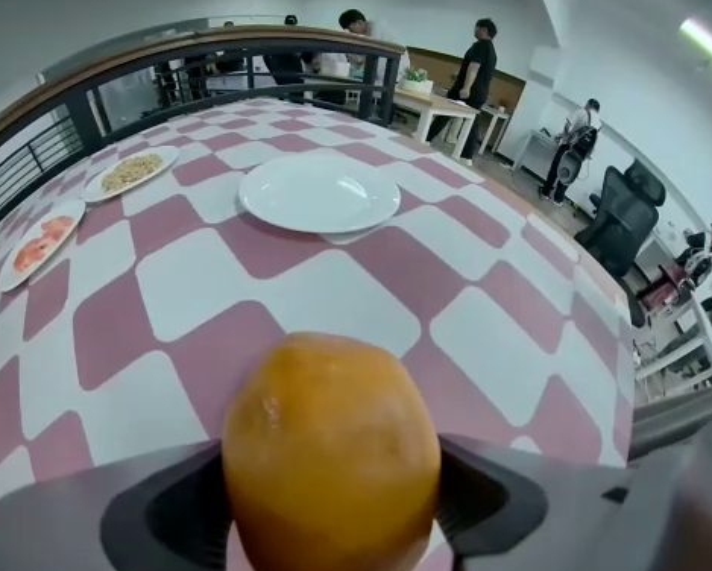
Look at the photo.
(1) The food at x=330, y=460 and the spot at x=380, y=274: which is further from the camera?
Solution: My answer is the spot at x=380, y=274.
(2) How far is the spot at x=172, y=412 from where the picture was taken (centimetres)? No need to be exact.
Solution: Close to 8 cm.
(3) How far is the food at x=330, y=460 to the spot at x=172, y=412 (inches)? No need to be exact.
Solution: Approximately 4 in.
